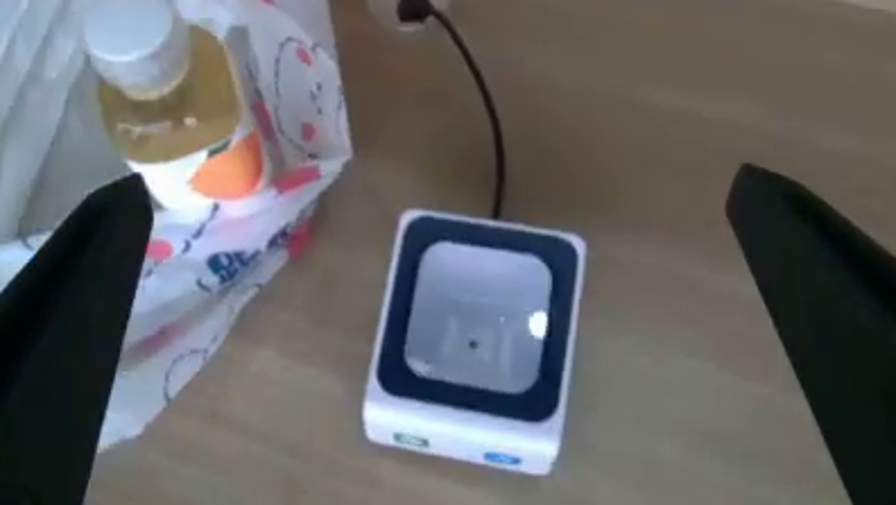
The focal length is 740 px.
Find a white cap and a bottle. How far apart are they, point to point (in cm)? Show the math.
White cap: at (136, 32), depth ~ 29.3 cm
Bottle: at (170, 98), depth ~ 31.3 cm
Difference in the image plane ~ 2.4 cm
Depth difference = 31.3 - 29.3 = 2.0 cm
Distance = sqrt(difference in the image plane**2 + depth difference**2) = sqrt(2.4**2 + 2.0**2) = 3.1 cm
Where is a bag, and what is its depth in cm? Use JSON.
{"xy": [1, 155], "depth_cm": 45.1}
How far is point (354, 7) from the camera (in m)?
0.51
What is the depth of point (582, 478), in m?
0.38
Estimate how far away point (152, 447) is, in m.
0.39
